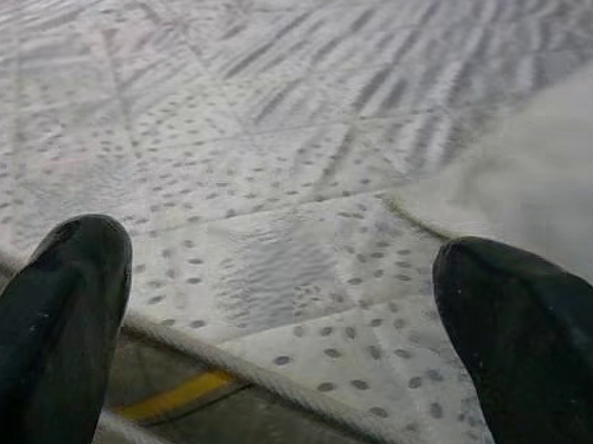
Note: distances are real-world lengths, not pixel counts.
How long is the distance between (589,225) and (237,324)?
198 millimetres

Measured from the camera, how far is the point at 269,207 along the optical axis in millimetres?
392

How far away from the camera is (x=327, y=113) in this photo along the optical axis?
0.50 metres

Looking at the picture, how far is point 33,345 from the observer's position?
0.193 ft

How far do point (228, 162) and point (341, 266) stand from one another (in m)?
0.14

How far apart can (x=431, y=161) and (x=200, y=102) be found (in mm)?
222

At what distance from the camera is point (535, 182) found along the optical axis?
1.046 ft

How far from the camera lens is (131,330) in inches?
12.01

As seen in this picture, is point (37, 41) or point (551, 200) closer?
point (551, 200)

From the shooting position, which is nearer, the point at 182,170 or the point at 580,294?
the point at 580,294

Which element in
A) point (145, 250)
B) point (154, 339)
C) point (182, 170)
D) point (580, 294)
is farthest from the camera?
point (182, 170)

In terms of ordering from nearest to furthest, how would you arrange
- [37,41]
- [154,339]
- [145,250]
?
[154,339]
[145,250]
[37,41]

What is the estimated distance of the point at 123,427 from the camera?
322 millimetres

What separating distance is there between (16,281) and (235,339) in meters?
0.24

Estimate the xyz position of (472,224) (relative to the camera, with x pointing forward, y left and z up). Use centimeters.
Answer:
(38.1, -12.2, -0.2)

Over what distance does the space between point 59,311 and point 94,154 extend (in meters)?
0.40

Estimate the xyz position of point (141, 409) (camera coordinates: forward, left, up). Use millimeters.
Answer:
(309, 92, -111)

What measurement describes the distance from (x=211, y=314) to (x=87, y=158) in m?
0.20

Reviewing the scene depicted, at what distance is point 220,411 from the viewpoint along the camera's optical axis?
289 millimetres

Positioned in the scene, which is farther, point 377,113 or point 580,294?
point 377,113

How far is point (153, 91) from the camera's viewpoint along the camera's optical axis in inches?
20.53

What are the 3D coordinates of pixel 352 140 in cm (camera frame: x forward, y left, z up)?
(46.9, -4.8, 7.1)

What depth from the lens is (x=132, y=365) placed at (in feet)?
1.00
